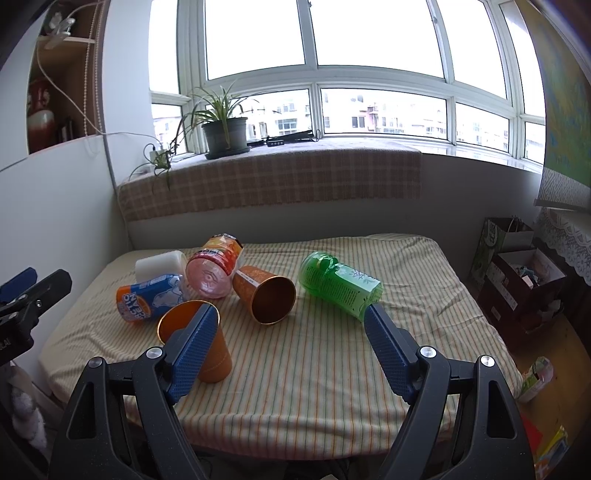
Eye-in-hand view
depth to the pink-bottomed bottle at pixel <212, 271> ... 34 centimeters
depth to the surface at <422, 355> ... 7 centimeters
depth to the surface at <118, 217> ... 61 centimeters
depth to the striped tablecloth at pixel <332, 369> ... 23 centimeters
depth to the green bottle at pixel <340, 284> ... 29 centimeters
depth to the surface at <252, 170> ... 54 centimeters
